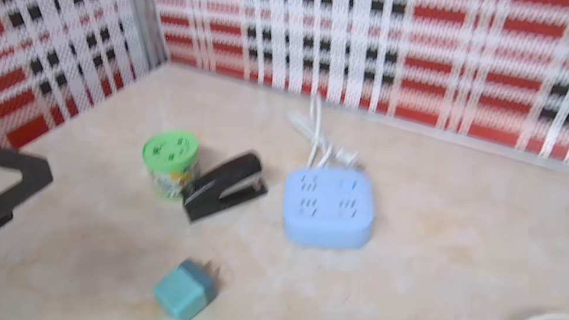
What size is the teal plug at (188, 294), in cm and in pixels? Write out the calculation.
Real size ≈ 4.4 cm
Opposite edges: (170, 272), (201, 309)
Size in the image = √((201 - 170)² + (309 - 272)²) = 48 px
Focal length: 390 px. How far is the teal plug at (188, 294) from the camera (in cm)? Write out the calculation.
Distance = focal length × real size / size in the image = 390 × 4.4 / 48 = 35.8 cm
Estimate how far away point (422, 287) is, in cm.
38.3
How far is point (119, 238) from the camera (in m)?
0.45
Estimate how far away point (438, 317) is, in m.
0.36
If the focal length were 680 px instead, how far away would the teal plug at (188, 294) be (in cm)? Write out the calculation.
Distance = focal length × real size / size in the image = 680 × 4.4 / 48 = 62.3 cm
